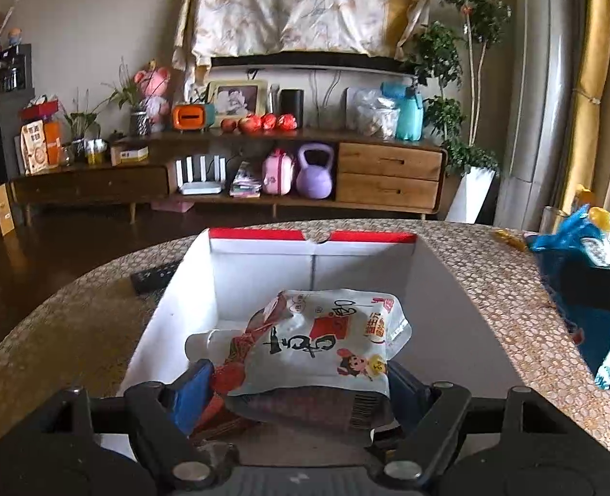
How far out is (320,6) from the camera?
147.0 cm

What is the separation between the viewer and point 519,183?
62.35 inches

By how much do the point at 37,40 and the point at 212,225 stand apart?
184.1cm

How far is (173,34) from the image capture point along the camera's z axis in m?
1.653

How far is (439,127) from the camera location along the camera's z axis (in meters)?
1.674

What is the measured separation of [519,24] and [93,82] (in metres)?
2.390

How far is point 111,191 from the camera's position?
1737 mm

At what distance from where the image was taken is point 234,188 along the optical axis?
1.748m

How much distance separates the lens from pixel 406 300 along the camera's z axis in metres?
0.360

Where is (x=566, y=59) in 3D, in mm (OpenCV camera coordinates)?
(1254, -943, 1220)

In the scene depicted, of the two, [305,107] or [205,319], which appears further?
[305,107]

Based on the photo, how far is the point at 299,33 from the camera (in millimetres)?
1536

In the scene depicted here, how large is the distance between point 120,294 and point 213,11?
1718 millimetres

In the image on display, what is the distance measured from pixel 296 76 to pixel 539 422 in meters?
1.970

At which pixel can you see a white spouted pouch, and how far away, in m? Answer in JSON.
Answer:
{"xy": [316, 339], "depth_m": 0.127}

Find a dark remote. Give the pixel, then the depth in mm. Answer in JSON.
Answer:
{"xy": [155, 278], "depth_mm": 443}

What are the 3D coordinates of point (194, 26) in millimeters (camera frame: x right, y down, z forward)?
(-540, -1125, 1510)

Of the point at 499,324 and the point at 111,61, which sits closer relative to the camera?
the point at 499,324
